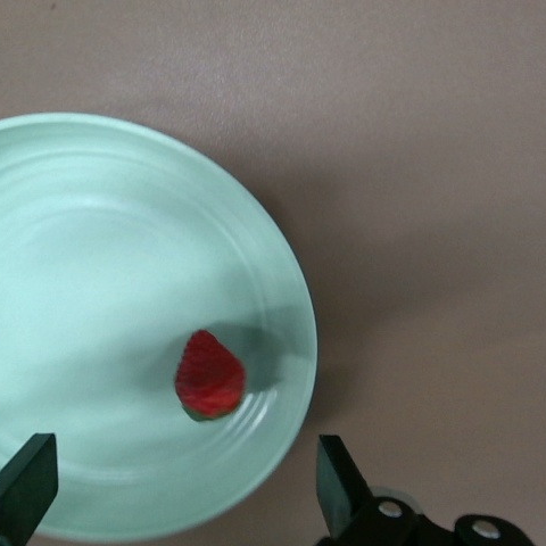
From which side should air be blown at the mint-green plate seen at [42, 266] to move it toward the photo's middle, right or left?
left
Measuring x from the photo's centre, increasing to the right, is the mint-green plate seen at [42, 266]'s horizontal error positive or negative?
negative
